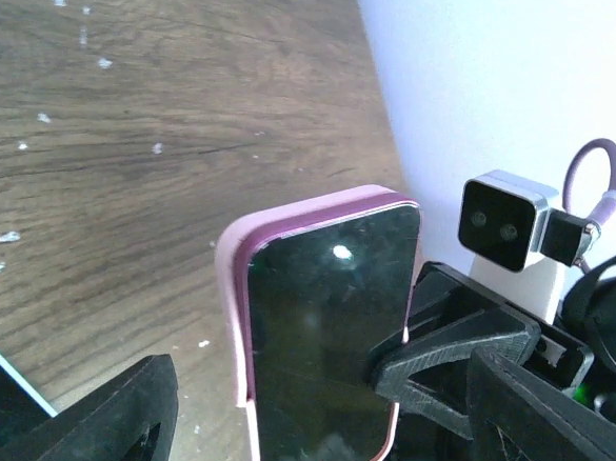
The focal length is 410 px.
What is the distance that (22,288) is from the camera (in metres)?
0.23

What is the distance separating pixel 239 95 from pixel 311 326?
303 mm

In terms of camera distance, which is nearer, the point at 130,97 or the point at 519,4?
the point at 130,97

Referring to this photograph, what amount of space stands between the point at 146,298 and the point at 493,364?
0.831 ft

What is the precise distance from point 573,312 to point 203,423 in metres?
0.26

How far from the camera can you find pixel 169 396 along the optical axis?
0.301 ft

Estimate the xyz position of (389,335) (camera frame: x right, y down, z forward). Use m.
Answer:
(0.034, 0.044, 0.174)

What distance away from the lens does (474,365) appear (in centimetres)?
8.9

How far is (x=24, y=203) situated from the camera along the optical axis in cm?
23.5

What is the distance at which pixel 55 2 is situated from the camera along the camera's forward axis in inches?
10.52

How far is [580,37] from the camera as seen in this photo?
55.6 centimetres

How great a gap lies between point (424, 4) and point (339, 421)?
674mm

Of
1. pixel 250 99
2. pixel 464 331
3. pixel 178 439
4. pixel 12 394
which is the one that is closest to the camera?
pixel 464 331

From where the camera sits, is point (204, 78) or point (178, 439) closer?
point (178, 439)

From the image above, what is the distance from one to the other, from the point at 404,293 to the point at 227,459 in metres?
0.24

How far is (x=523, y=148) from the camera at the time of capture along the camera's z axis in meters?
0.63

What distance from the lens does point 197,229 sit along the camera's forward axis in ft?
1.08

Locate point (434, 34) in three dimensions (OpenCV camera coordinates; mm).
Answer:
(205, -318, 656)

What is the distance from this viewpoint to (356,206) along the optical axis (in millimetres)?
138

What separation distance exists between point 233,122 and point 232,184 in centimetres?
6.1

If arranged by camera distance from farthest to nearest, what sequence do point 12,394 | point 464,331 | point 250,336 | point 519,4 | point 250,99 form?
point 519,4 > point 250,99 > point 12,394 > point 464,331 > point 250,336

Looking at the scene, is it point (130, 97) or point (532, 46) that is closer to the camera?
point (130, 97)

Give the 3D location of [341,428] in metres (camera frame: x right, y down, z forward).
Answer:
(0.015, 0.088, 0.183)
